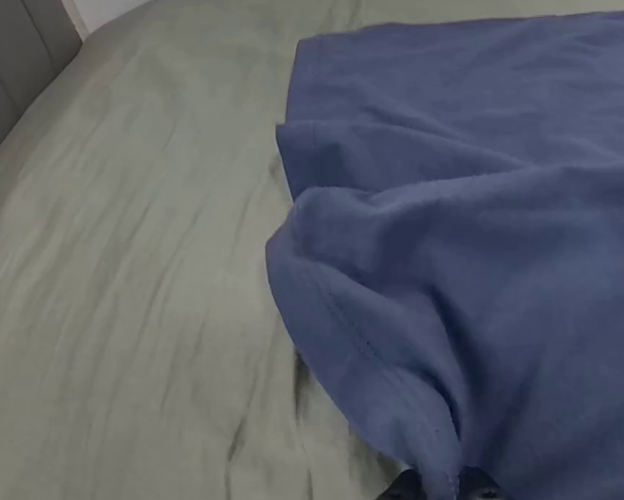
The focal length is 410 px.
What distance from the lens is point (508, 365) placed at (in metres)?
0.118

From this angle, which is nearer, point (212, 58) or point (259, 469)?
point (259, 469)

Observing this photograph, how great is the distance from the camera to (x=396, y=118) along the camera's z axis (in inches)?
8.52

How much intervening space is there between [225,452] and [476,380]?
0.308 ft

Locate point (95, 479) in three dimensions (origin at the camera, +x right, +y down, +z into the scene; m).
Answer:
(-0.103, 0.093, 0.153)

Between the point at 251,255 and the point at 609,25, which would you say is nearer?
the point at 251,255

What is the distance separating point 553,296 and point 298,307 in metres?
0.092

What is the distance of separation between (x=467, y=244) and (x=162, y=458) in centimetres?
14.6

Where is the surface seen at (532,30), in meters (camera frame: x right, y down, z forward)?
(0.148, -0.169, 0.251)

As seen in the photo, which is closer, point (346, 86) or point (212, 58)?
point (346, 86)

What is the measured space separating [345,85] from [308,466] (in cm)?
21.9

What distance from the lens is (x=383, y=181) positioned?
18.5cm

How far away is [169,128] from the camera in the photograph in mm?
304

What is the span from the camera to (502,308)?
130 mm

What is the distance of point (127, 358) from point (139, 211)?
98 millimetres

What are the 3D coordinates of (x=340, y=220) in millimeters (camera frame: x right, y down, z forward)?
(11, -12, 161)

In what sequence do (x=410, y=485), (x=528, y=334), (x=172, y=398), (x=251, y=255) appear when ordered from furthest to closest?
1. (x=251, y=255)
2. (x=172, y=398)
3. (x=528, y=334)
4. (x=410, y=485)

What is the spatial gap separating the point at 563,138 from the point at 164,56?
427 mm

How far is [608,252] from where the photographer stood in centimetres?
12.9

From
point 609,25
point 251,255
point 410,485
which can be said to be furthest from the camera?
point 609,25

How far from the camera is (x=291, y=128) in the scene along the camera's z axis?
21.8 cm

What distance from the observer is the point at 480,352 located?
0.402 ft

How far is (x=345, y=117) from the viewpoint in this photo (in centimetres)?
23.2
